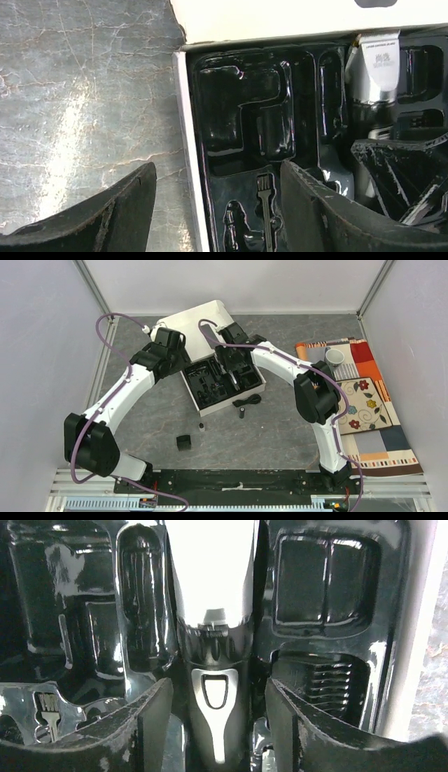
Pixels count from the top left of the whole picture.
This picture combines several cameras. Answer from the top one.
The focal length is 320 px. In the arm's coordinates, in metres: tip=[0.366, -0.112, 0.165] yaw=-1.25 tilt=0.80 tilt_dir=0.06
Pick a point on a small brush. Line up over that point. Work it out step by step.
Small brush: pixel (265, 214)
Going straight down, the gripper lands at: (188, 142)
Error right in the picture ~ 0.069 m
Error up in the picture ~ -0.069 m
Picture right, in the arm's axes = (cos(yaw), sin(yaw)) = (cos(-1.25), sin(-1.25)) = (0.315, -0.949)
Picture up, in the arm's axes = (-sin(yaw), cos(yaw)) = (0.949, 0.315)
Move = error right * picture right + error up * picture up = 0.069 * (0.315, -0.949) + (-0.069) * (0.949, 0.315) = (-0.044, -0.087) m
Goal = tip + move = (0.366, -0.112) + (-0.044, -0.087) = (0.322, -0.199) m
Distance to move = sqrt((-0.044)**2 + (-0.087)**2) = 0.097 m
Already lined up (within 0.02 m)? 0.097 >= 0.02, so no
